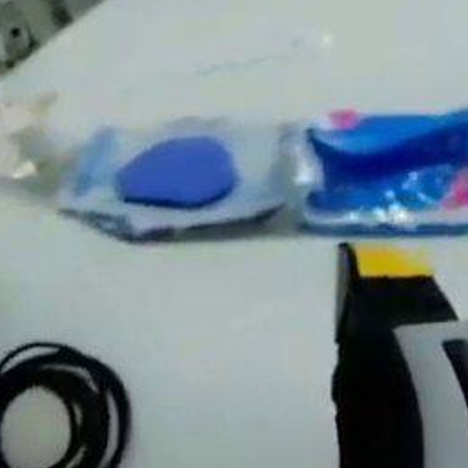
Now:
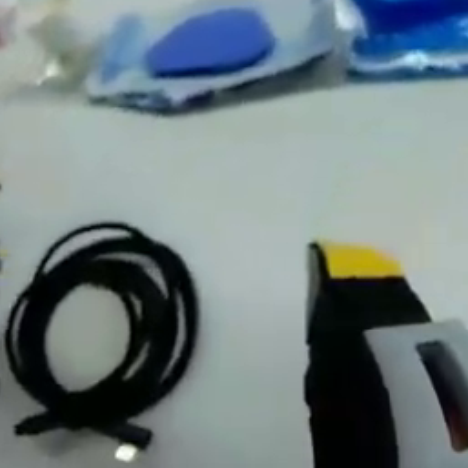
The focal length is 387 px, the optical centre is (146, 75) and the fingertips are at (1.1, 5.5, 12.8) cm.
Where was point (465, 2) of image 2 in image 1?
[428, 156]
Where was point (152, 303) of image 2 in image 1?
[91, 411]
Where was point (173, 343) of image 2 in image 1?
[104, 451]
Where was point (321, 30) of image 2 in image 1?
[278, 181]
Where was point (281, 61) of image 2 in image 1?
[239, 206]
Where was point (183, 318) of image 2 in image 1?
[116, 430]
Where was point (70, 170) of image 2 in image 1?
[34, 278]
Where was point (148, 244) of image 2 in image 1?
[94, 365]
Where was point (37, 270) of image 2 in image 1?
out of view
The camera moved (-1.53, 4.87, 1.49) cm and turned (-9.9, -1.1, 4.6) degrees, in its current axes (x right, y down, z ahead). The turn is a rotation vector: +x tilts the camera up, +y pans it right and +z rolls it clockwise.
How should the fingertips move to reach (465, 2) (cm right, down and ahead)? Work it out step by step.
In image 1: (428, 156)
Lens distortion: too large to triangulate
Estimated depth ≈ 17.7 cm
Right of the camera ≈ 19.8 cm
Down from the camera ≈ -4.5 cm
From the fingertips = (right, down, depth) − fingertips = (19.8, -4.5, 17.7) − (1.1, 5.5, 12.8) = (18.7, -10.0, 4.9) cm
Would the fingertips close on that exact spot? no
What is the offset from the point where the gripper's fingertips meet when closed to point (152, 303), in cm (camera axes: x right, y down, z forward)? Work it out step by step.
In image 1: (91, 411)
Lens distortion: too large to triangulate
Estimated depth ≈ 16.0 cm
Right of the camera ≈ 0.2 cm
Down from the camera ≈ 10.8 cm
From the fingertips = (right, down, depth) − fingertips = (0.2, 10.8, 16.0) − (1.1, 5.5, 12.8) = (-0.9, 5.3, 3.2) cm
Would the fingertips close on that exact spot? no
